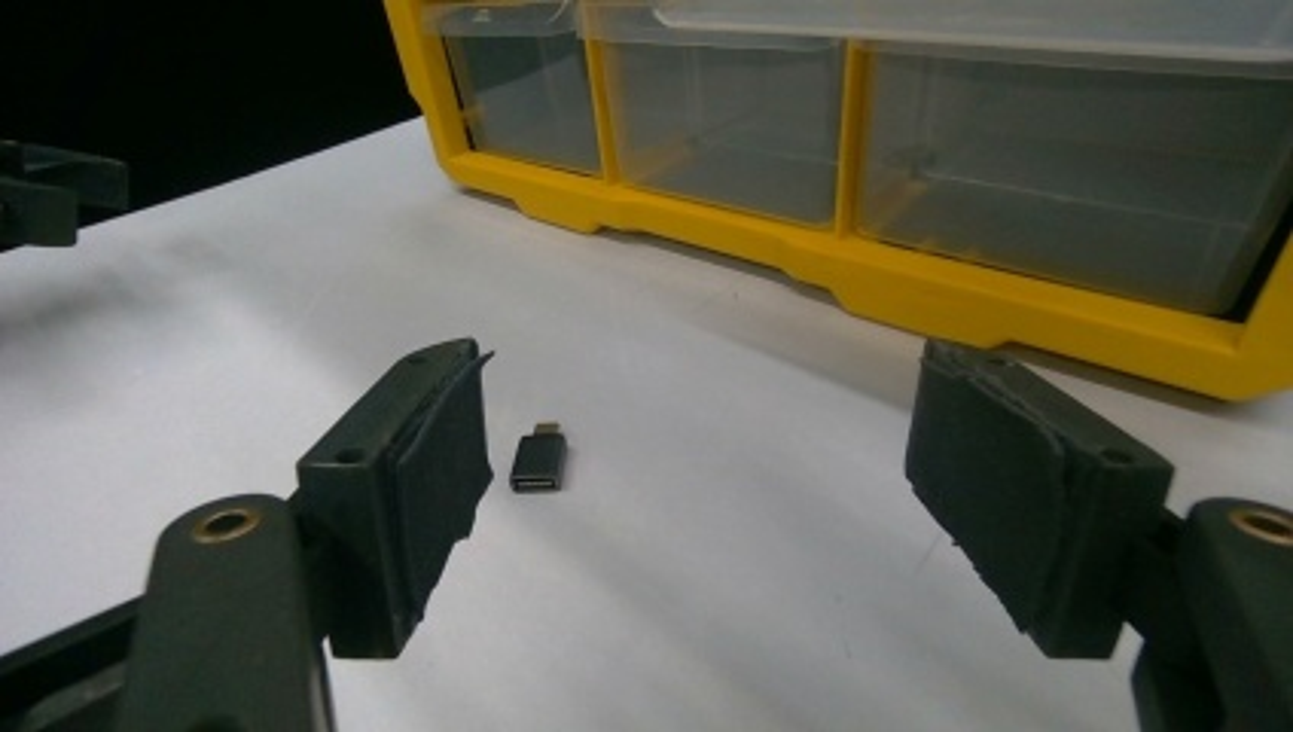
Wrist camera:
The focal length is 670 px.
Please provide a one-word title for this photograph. Workspace
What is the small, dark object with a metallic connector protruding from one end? A USB adapter
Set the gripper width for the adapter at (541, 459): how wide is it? About 15 mm
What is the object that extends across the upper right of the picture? It is a storage organizer with a yellow frame and translucent drawers.
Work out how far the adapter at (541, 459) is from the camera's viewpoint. About 198 mm
